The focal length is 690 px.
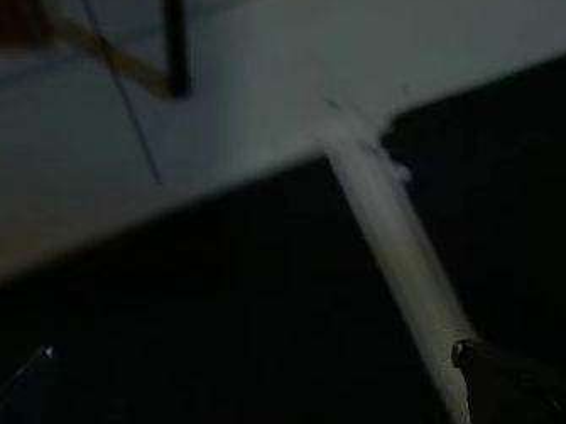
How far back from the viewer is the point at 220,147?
2.417 ft

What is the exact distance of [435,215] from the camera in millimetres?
749

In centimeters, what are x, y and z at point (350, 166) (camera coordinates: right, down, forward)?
(7.1, -4.7, 74.9)

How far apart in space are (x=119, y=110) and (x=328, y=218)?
0.254 metres

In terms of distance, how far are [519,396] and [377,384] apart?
24.97 inches

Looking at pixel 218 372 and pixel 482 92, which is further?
pixel 482 92

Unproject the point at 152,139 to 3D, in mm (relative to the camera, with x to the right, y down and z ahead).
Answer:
(-140, -77, 728)

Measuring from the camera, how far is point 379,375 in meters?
0.701

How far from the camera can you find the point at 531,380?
8.8 cm

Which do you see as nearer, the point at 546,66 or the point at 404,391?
the point at 404,391

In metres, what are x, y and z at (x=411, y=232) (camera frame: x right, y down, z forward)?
(0.135, 0.023, 0.740)

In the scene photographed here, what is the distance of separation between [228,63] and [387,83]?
6.96 inches

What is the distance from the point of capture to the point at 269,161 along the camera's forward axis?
0.740 metres

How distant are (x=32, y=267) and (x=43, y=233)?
0.122 ft

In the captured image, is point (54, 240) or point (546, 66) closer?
point (54, 240)

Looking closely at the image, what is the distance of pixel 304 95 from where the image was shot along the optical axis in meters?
0.763

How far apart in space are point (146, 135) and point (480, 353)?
63.6 centimetres

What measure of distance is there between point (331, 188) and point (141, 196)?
0.204 metres

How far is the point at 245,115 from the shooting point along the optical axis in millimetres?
749

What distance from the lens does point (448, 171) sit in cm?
76.4

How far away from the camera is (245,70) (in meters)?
0.762
